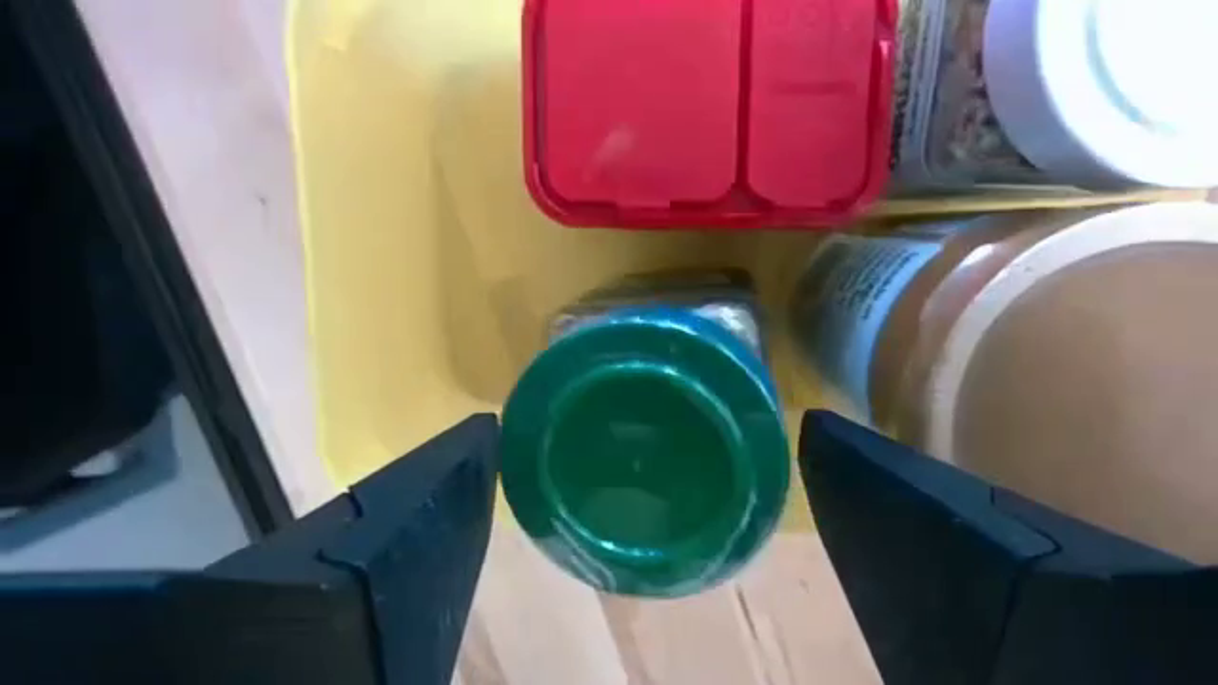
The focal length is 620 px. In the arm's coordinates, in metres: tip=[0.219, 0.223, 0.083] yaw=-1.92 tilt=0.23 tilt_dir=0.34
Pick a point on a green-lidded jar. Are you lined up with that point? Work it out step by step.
Green-lidded jar: pixel (644, 457)
Where the gripper would land: (664, 441)
Gap right in the image: about -0.002 m
Gap up in the image: about 0.002 m
Image right, in the arm's axes = (cos(yaw), sin(yaw)) = (cos(-1.92), sin(-1.92)) = (-0.342, -0.940)
Image up, in the arm's axes = (-sin(yaw), cos(yaw)) = (0.940, -0.342)
Move = gap right * image right + gap up * image up = -0.002 * (-0.342, -0.940) + 0.002 * (0.940, -0.342) = (0.003, 0.001) m
Target = tip + move = (0.219, 0.223) + (0.003, 0.001) = (0.222, 0.224) m
Distance to move = sqrt(0.003^2 + 0.001^2) = 0.003 m
Lined up (within 0.02 m)? 0.003 < 0.02, so yes
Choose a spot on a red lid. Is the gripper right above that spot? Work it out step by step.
Red lid: pixel (708, 105)
Where the gripper would land: (664, 441)
Gap right in the image: about 0.006 m
Gap up in the image: about 0.059 m
Image right, in the arm's axes = (cos(yaw), sin(yaw)) = (cos(-1.92), sin(-1.92)) = (-0.342, -0.940)
Image up, in the arm's axes = (-sin(yaw), cos(yaw)) = (0.940, -0.342)
Move = gap right * image right + gap up * image up = 0.006 * (-0.342, -0.940) + 0.059 * (0.940, -0.342) = (0.053, -0.026) m
Target = tip + move = (0.219, 0.223) + (0.053, -0.026) = (0.272, 0.197) m
Distance to move = sqrt(0.053^2 + (-0.026)^2) = 0.059 m
Lined up (within 0.02 m)? 0.059 >= 0.02, so no
